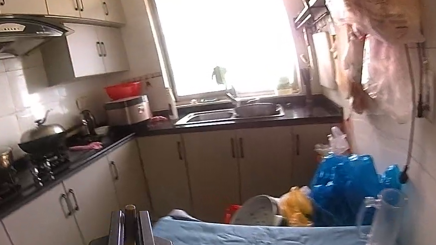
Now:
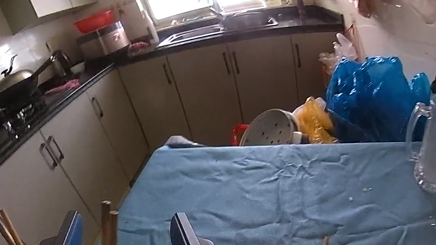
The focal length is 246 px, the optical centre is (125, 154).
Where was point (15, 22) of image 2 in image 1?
[53, 76]
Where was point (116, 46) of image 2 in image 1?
[139, 118]
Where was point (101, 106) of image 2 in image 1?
[117, 170]
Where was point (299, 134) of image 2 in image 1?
[279, 217]
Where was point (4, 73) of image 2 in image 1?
[38, 122]
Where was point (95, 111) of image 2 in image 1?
[111, 174]
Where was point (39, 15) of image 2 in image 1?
[76, 75]
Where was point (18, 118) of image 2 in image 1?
[44, 167]
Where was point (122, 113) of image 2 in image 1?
[134, 179]
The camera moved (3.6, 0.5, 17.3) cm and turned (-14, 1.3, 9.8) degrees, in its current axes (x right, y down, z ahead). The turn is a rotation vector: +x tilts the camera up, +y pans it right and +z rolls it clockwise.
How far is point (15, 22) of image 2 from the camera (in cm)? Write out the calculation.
Same point in image 1: (53, 76)
Lens distortion: too large to triangulate
Estimated depth: about 137.8 cm
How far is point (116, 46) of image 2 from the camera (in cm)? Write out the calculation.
Same point in image 1: (139, 118)
Lens distortion: too large to triangulate
Estimated depth: about 146.1 cm
